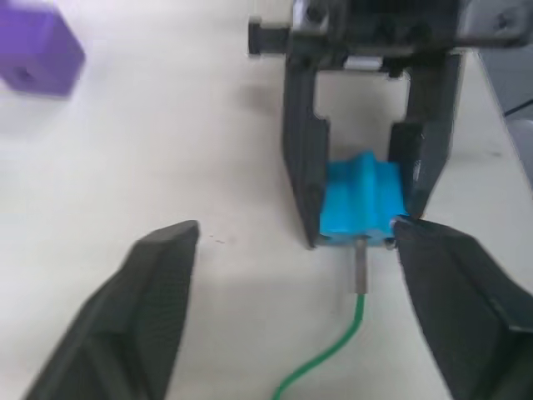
In top-left-origin pixel coordinates, would checking whether the y of the blue block @ x=363, y=202 is below the y of the purple block @ x=42, y=54 numerically return true? -> no
To look directly at the purple block @ x=42, y=54, should a person facing the camera head-on turn left or right? -> right
In a horizontally flipped copy of this photo, which side would the blue block @ x=363, y=202 be on compared with the purple block @ x=42, y=54, left or right? -> left
Suppose the image is mirrored top-to-bottom; is the purple block @ x=42, y=54 then positioned higher in it than the blue block @ x=363, y=202? -> no
